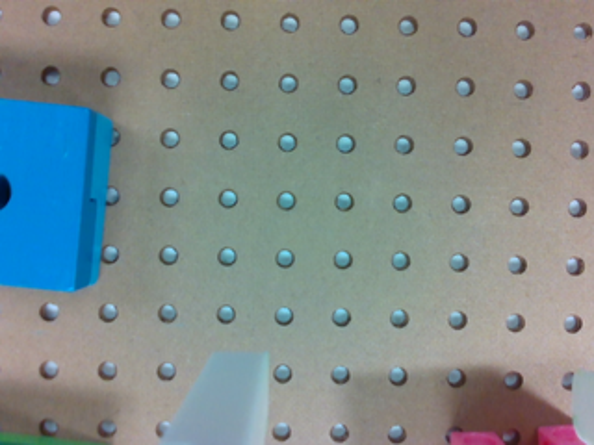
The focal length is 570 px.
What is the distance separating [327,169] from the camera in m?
0.234

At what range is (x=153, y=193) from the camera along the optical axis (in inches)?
9.20

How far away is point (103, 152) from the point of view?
0.735 feet

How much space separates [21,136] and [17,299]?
2.75 inches

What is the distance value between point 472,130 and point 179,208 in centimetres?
12.5

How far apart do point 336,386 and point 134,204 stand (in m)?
0.112

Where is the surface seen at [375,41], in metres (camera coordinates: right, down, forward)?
(0.032, -0.073, 0.233)

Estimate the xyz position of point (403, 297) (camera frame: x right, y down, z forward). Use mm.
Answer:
(44, 32, 236)

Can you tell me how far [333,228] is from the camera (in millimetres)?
235

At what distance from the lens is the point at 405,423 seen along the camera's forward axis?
0.238 m

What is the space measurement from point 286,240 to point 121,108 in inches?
3.38

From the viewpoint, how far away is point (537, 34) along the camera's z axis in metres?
0.234

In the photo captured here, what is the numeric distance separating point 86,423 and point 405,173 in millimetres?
167

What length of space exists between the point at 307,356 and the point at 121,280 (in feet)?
0.271

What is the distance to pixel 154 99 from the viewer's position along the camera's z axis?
0.233 meters

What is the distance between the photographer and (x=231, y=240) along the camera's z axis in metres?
0.235

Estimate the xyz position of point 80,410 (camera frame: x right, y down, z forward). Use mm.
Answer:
(-89, 78, 236)

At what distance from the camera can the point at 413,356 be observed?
23.7 cm
